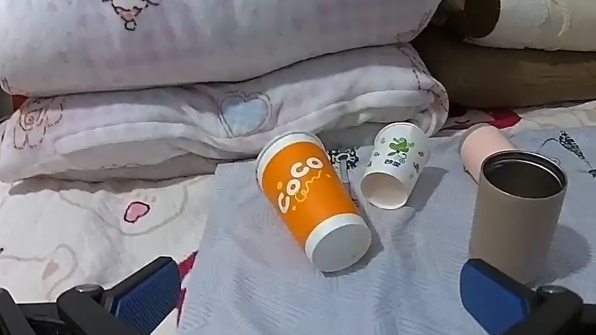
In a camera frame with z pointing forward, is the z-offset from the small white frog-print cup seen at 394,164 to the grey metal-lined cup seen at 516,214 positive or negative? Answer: negative
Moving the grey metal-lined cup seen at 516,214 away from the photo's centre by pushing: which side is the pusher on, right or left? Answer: left
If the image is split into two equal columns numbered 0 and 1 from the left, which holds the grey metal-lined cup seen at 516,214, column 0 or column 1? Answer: column 1
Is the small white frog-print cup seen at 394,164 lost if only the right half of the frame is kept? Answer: no
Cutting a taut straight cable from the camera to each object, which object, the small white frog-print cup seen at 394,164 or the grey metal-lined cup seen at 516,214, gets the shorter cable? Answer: the grey metal-lined cup
